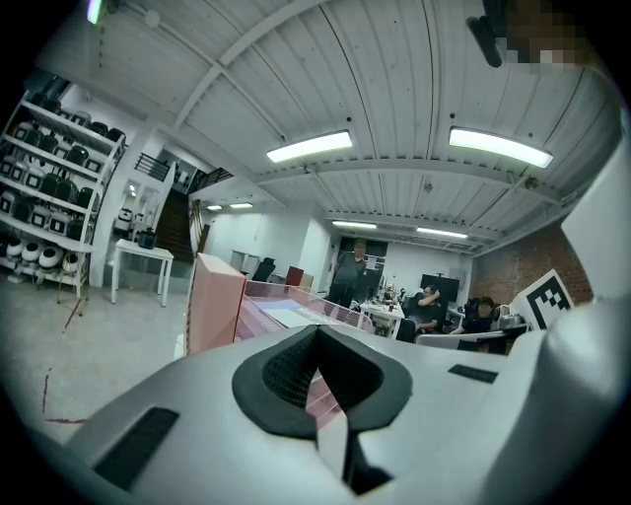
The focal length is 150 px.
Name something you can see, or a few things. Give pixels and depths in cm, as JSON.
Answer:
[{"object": "organizer", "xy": [287, 310], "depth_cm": 38.6}]

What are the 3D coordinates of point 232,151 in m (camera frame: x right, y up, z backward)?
(-1.651, 1.978, -2.365)

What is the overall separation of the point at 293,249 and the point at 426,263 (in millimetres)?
4130

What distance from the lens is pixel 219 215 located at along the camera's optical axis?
526.9 cm

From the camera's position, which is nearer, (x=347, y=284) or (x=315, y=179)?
(x=347, y=284)

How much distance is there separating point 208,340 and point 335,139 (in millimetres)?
1830

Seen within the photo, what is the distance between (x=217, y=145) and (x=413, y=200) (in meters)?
4.056

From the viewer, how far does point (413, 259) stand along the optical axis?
4281 mm

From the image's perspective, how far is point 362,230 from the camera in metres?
4.798

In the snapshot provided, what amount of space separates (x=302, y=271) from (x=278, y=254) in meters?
0.862

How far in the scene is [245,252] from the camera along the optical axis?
4334mm

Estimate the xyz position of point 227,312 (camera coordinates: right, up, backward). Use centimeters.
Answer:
(-14.0, -9.4, -20.4)

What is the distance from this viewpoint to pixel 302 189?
11.324ft

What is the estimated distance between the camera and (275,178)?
9.309ft

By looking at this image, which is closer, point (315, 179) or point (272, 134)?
point (272, 134)

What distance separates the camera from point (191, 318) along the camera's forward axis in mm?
235

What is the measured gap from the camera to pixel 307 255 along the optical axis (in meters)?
3.915

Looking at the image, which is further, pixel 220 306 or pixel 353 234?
pixel 353 234
